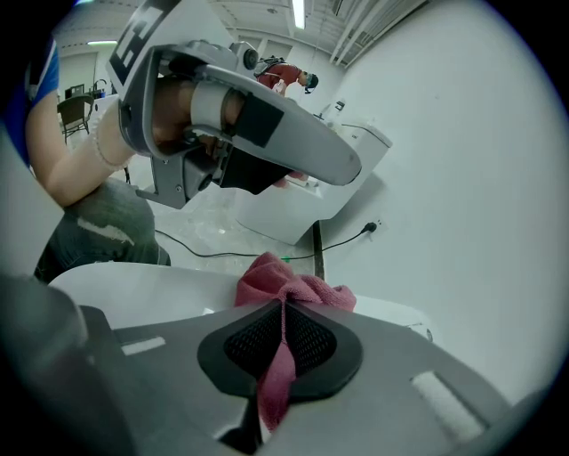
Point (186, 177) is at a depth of 0.101 metres.
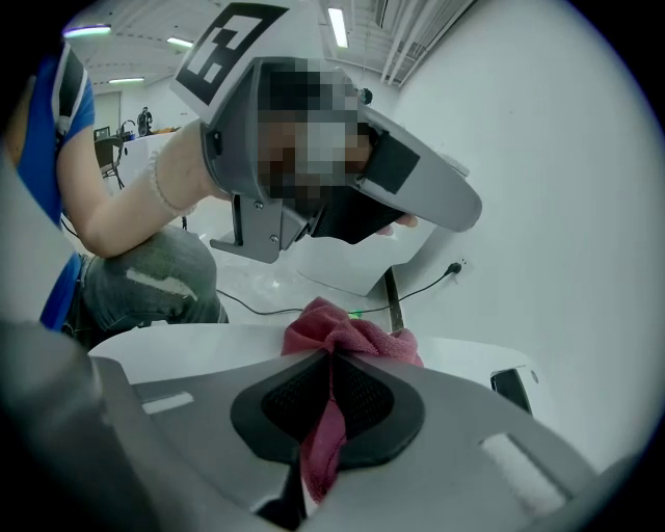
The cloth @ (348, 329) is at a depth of 0.096 metres.
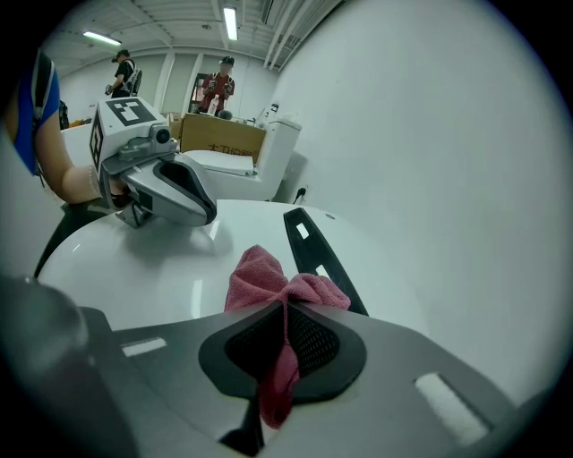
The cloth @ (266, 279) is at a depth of 0.118 metres.
